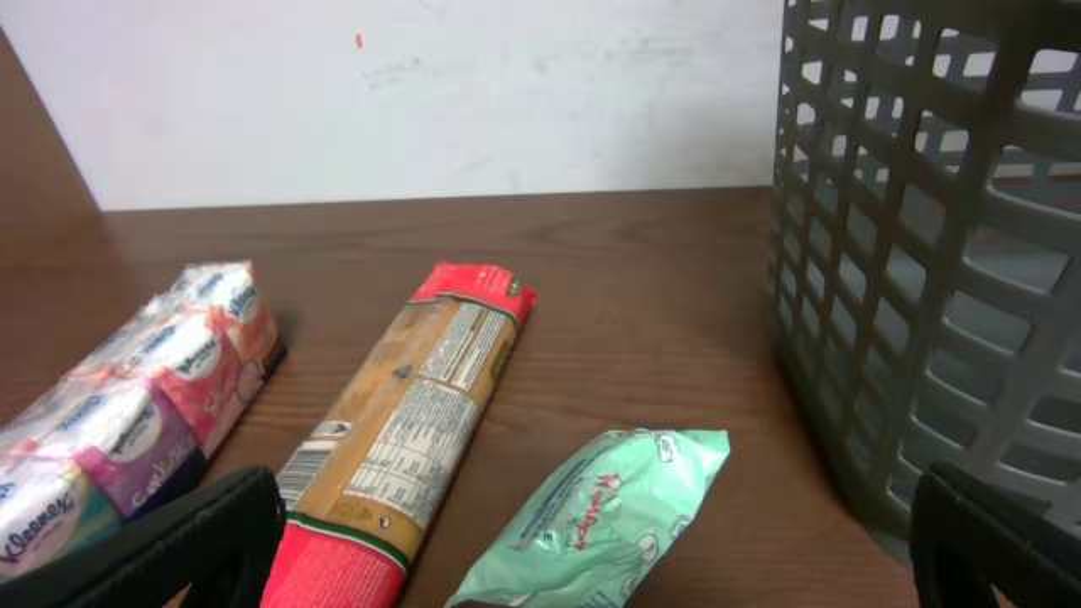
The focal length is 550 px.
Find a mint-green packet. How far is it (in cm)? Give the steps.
Pixel: (605, 515)
Opposite edges: (544, 484), (647, 570)
Size in pixels = √((647 − 544)² + (570 − 484)²) = 134 px
Real size ≈ 5.5 cm
Distance from the camera = focal length × real size / size in pixels = 550 × 5.5 / 134 = 22.6 cm
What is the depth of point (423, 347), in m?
0.347
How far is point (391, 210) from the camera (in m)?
0.602
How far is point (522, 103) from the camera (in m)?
0.561
